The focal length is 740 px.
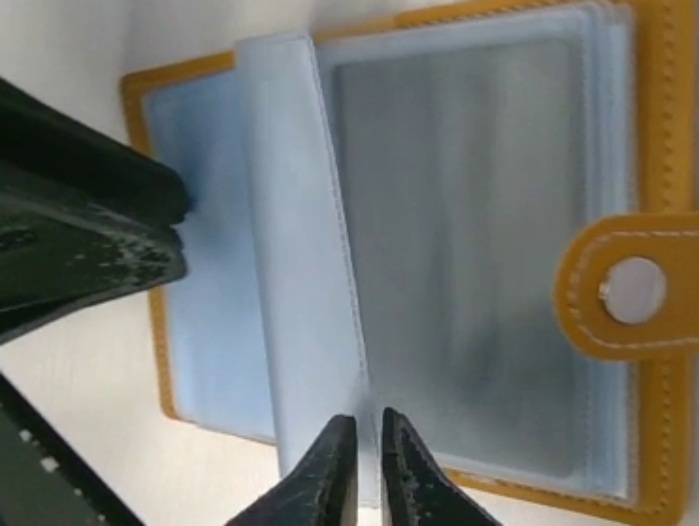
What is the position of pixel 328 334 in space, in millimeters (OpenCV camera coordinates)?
(-5, 17, 173)

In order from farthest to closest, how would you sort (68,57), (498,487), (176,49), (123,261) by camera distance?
(68,57)
(176,49)
(123,261)
(498,487)

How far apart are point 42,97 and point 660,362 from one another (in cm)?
21.4

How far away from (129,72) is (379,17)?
0.303 ft

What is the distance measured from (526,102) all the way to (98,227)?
0.10 m

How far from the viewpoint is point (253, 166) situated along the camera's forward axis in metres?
0.18

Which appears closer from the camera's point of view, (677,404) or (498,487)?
(677,404)

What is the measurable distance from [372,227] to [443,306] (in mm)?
24

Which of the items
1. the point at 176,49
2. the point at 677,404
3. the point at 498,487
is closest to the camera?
the point at 677,404

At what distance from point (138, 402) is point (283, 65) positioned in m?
0.14

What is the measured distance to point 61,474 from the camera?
0.30 m

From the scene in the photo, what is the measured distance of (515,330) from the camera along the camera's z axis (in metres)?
0.15

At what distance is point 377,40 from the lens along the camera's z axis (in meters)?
0.16

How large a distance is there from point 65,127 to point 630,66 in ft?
0.43

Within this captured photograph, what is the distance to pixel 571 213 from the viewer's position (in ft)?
0.45

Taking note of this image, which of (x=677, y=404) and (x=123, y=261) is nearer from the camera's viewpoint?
(x=677, y=404)

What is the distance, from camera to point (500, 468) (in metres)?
0.16

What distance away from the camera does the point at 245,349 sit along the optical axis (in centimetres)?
20.3

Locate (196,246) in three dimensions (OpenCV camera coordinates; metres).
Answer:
(-0.042, -0.004, 0.209)

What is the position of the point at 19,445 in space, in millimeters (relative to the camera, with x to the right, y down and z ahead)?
(-141, 79, 317)

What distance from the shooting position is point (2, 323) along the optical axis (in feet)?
0.60

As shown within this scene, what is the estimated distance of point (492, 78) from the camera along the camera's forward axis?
5.63 inches

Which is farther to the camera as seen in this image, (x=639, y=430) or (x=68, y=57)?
(x=68, y=57)
